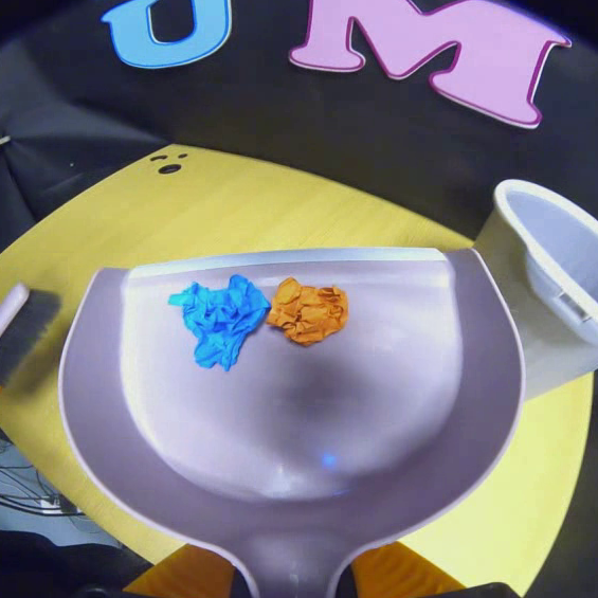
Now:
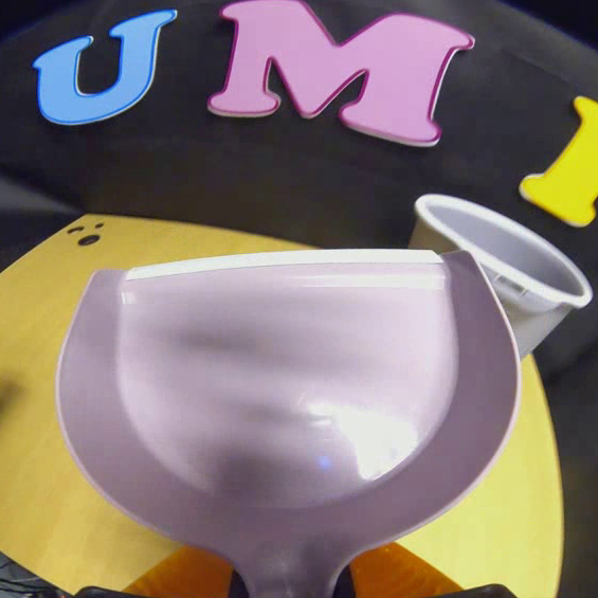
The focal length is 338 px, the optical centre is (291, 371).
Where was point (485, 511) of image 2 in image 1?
out of view
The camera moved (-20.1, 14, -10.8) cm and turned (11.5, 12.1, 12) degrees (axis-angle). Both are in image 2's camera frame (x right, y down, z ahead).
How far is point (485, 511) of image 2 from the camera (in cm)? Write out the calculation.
Same point in image 1: out of view, so can't triangulate
Depth by eye ≈ 31.8 cm
